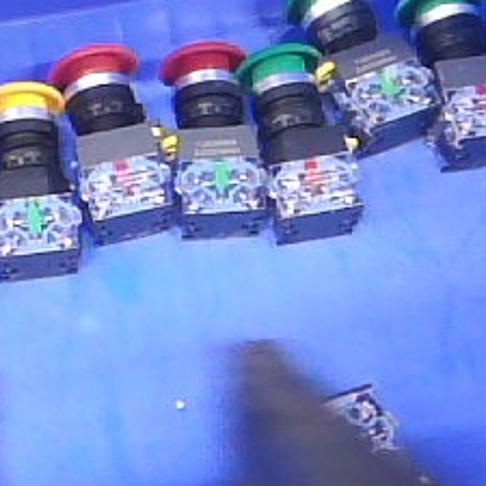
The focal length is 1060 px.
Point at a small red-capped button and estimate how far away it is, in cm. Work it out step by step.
Position in the image: (106, 57)
Edges: (51, 73), (135, 54)
Span in the image = √((135 − 51)² + (73 − 54)²) = 86 px
Real span ≈ 3.6 cm
Distance = focal length × real span ÷ span in the image = 1060 × 3.6 ÷ 86 = 44.4 cm
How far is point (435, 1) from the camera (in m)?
0.454
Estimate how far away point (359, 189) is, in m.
0.445
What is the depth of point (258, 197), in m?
0.414
